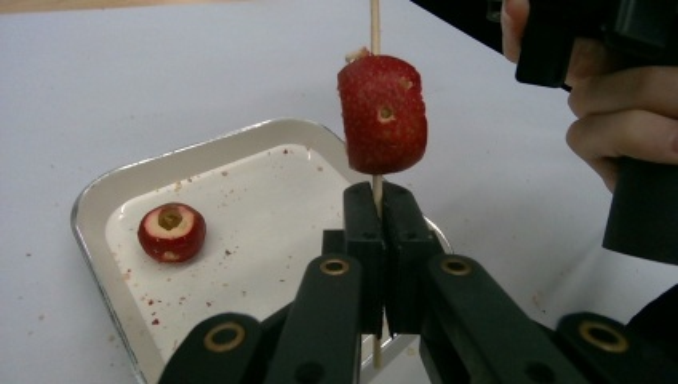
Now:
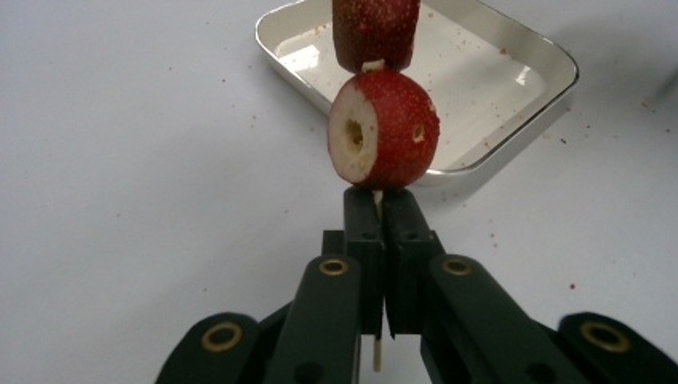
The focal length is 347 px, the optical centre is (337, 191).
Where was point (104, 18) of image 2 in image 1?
out of view
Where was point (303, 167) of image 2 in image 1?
out of view
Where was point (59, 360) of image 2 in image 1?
out of view
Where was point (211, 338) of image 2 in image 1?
on the gripper
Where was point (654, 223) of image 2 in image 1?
out of view
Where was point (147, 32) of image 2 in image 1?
out of view
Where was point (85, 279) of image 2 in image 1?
out of view
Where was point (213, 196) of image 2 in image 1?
out of view
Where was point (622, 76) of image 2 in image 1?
[518, 257]
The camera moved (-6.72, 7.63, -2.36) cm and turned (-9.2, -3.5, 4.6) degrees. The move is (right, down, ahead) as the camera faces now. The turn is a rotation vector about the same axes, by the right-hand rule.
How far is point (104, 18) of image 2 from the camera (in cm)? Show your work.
Match in image 1: out of view, so can't triangulate
Depth ≈ 21.9 cm
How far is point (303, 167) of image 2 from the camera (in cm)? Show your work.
Match in image 1: out of view, so can't triangulate
Depth ≈ 16.5 cm
